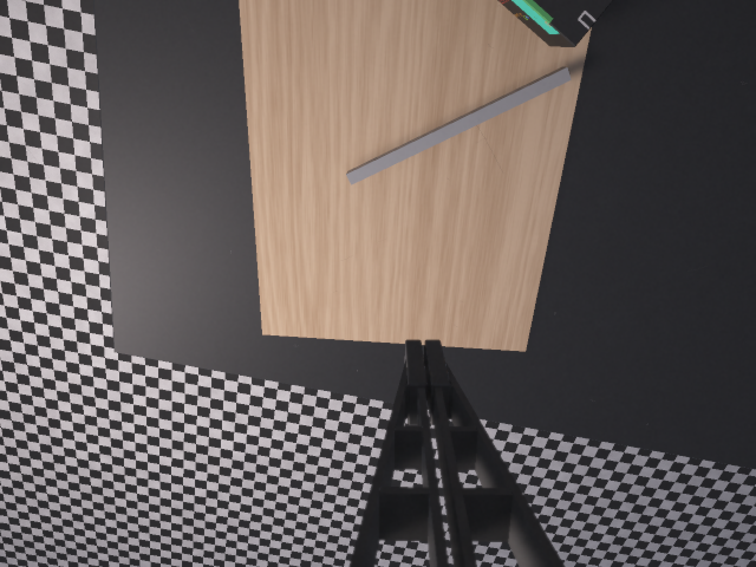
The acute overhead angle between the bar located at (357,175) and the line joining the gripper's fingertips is 26 degrees.
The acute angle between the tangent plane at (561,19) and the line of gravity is 90 degrees.
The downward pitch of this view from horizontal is 64 degrees.
